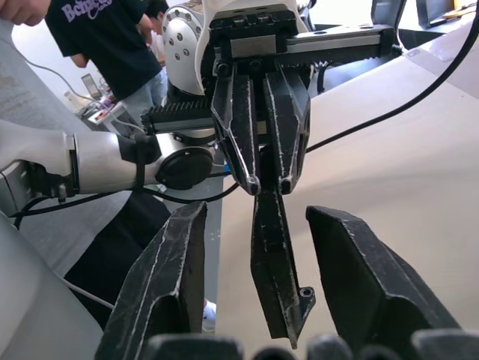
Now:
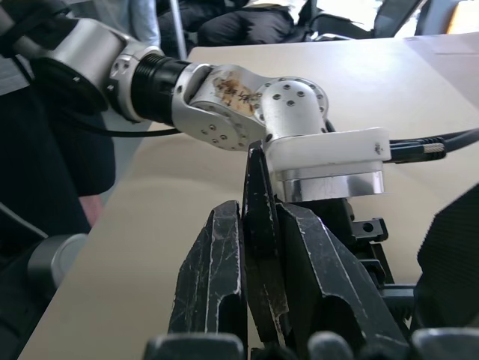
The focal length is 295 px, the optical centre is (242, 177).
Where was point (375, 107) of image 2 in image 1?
[403, 149]
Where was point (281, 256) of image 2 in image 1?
on the gripper
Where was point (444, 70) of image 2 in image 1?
[457, 80]
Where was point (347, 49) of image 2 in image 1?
[358, 87]
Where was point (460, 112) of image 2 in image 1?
out of view
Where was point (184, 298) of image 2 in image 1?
on the gripper
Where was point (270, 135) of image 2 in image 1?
hidden
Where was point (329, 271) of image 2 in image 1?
on the gripper
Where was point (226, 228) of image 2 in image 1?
on the gripper
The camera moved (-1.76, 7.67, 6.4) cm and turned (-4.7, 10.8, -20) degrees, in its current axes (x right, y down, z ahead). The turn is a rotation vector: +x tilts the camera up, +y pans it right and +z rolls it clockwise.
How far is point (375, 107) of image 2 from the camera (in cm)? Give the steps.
Match in image 1: (403, 149)
Lens distortion: small
With the camera's turn undone = (403, 149) rotated by (4.7, -10.8, 20) degrees = (342, 172)
Parallax in y = 172 - 107 = 65 px
Pixels from centre = 172 - 177 = -5 px
Depth = (focal length * move down - pixels from centre * move ahead) / parallax = (295 * 7.67 - (-5) * 6.4) / 65 = (2262.65 - (-32)) / 65 = 2294.65 / 65 = 35.3 cm
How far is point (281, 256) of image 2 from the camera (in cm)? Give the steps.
Match in image 1: it moves with the camera, so can't triangulate
Depth by eye ~ 8.0 cm
